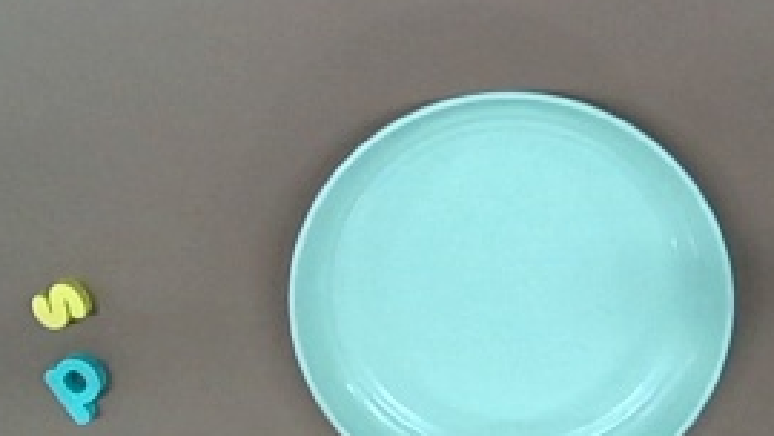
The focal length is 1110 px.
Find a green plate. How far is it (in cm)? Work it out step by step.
Location: (514, 276)
Endpoints: (290, 301), (732, 301)
Apparent span = 732 − 290 = 442 px
Physical span ≈ 19.7 cm
Depth = focal length × physical span / apparent span = 1110 × 19.7 / 442 = 49.5 cm
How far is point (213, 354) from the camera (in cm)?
53.3
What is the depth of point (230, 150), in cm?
50.8
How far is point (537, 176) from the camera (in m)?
0.502
